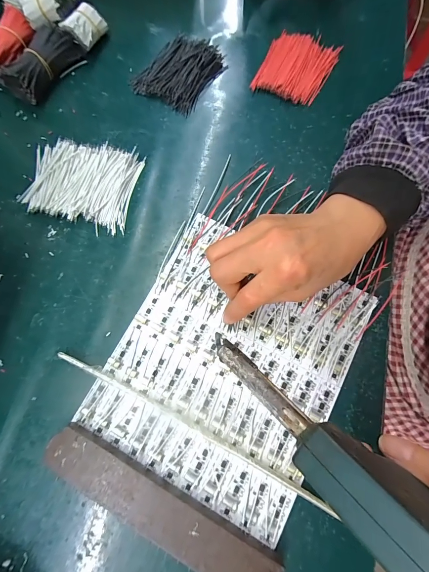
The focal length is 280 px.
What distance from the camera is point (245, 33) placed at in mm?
367

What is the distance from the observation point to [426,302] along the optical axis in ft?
0.953

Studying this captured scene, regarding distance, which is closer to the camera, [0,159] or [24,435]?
[24,435]

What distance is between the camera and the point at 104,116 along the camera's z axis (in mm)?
343

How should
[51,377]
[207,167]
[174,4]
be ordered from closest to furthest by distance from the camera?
[51,377] → [207,167] → [174,4]

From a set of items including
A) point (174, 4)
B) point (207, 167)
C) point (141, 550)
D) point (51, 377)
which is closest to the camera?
point (141, 550)

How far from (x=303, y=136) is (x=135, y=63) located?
0.231 m

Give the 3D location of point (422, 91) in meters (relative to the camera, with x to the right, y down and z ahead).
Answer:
(0.185, -0.173, 0.253)

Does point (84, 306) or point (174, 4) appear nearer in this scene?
point (84, 306)

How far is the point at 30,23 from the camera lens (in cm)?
35.1

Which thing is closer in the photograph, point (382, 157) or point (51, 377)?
point (382, 157)

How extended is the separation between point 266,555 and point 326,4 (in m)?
0.603

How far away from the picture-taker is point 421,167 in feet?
0.725

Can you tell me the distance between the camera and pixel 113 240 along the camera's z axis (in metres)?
0.298

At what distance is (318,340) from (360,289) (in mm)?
65

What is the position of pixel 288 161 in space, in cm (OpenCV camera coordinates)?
(8.2, -13.8, 31.6)

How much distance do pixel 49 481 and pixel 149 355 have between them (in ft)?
0.419

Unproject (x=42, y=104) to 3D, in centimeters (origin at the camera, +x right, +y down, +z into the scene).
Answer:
(-20.9, -22.1, 34.6)

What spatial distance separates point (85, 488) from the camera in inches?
8.75

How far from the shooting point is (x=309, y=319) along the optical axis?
26.9 cm

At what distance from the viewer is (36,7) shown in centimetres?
33.9

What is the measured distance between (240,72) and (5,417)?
0.452m

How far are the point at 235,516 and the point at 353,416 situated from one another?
129mm
